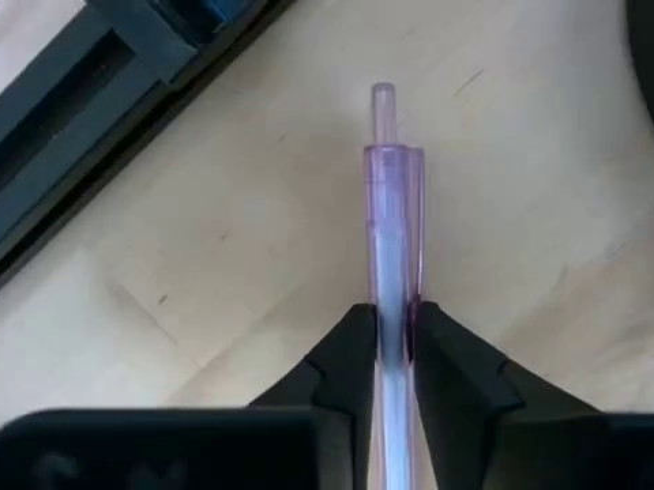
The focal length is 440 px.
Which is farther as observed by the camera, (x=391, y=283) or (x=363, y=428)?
(x=391, y=283)

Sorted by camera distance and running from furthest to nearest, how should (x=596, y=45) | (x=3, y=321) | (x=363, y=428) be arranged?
1. (x=3, y=321)
2. (x=596, y=45)
3. (x=363, y=428)

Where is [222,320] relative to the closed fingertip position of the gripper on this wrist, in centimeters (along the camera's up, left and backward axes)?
(0.1, 4.3, -0.2)

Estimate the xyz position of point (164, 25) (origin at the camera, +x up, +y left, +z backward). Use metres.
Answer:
(0.040, 0.029, -0.082)

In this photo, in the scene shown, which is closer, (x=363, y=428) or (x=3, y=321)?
(x=363, y=428)

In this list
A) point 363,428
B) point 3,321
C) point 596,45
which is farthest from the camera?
point 3,321

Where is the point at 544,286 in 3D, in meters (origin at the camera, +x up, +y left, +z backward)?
(-0.010, -0.053, -0.103)

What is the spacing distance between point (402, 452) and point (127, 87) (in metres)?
0.10

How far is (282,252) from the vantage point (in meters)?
0.11

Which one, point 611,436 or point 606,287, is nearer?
point 611,436

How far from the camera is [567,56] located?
95mm

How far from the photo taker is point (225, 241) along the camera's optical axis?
107 mm

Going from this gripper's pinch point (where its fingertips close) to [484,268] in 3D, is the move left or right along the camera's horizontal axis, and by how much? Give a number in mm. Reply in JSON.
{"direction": "right", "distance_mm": 21}

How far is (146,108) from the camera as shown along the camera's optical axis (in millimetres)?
95

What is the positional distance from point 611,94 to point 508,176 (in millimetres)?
29

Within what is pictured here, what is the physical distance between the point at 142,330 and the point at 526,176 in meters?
0.10

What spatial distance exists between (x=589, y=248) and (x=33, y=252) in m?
0.13

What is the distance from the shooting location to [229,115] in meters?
0.10

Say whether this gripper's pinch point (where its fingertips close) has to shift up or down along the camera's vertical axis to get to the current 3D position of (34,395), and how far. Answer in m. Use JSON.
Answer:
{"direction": "down", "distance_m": 0.019}

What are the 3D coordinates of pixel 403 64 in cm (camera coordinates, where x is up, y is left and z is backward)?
(4.0, -1.7, -9.8)

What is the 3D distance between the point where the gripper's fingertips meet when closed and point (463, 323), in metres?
0.02

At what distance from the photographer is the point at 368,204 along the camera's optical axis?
0.336ft

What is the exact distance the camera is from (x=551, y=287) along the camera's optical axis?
0.339 feet

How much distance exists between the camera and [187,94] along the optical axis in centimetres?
10.2

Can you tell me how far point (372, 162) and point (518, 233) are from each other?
3.8cm

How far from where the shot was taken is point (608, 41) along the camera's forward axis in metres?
0.09
